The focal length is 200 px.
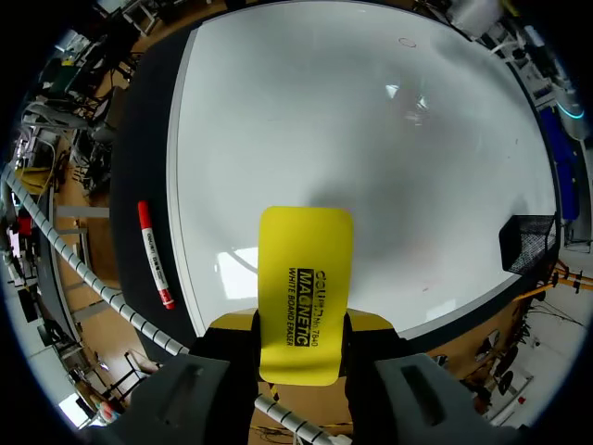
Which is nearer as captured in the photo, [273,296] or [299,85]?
[273,296]

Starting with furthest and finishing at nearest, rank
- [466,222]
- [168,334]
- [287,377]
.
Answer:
[168,334], [466,222], [287,377]

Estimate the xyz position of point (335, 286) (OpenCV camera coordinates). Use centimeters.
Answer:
(1.7, 2.9, 9.0)

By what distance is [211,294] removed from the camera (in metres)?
0.192

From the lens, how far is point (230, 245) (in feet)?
0.623

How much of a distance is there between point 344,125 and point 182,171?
0.618 ft

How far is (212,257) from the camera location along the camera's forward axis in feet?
0.626

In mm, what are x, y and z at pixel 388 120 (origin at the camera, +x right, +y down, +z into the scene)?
(98, -120, 181)

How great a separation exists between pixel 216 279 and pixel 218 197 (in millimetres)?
87

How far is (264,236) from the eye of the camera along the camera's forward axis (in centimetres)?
9.1

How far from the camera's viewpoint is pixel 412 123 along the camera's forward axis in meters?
0.180

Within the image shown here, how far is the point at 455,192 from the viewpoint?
7.09 inches

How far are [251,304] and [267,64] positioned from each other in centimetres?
29.0

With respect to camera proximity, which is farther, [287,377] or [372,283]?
[372,283]

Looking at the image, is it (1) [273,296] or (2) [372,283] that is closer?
(1) [273,296]

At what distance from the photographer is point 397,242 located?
0.185 m

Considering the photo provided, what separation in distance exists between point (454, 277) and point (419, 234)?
8.5cm

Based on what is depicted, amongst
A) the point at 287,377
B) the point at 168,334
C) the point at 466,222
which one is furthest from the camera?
the point at 168,334

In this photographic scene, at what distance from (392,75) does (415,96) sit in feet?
0.137

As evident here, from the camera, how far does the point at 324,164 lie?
18.5 centimetres

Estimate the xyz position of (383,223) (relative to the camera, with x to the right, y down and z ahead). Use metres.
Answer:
(0.082, -0.003, 0.185)

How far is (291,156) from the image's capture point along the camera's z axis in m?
0.186

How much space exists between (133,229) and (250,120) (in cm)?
21.7
